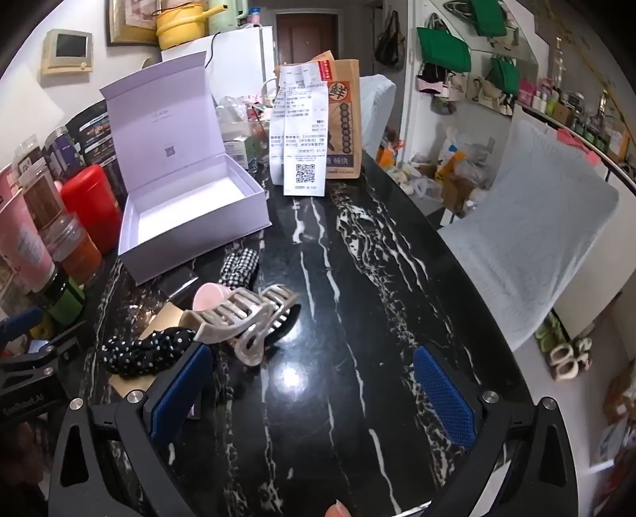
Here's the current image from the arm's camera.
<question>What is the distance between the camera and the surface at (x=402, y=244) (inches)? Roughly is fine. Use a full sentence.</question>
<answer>Looking through the camera, the surface at (x=402, y=244) is about 13 inches away.</answer>
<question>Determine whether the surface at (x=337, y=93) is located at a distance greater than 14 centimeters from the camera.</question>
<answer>Yes</answer>
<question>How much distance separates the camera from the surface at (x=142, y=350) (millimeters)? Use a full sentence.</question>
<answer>The camera sees the surface at (x=142, y=350) at a depth of 145 millimeters.</answer>
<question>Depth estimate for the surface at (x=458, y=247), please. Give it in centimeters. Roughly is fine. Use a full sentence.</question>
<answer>The estimated depth of the surface at (x=458, y=247) from the camera is 70 centimeters.</answer>
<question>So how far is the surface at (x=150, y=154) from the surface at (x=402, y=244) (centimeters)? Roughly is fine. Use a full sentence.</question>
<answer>The actual distance between the surface at (x=150, y=154) and the surface at (x=402, y=244) is close to 49 centimeters.</answer>
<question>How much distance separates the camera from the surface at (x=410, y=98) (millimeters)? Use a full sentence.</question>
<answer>The surface at (x=410, y=98) sits 1492 millimeters from the camera.</answer>
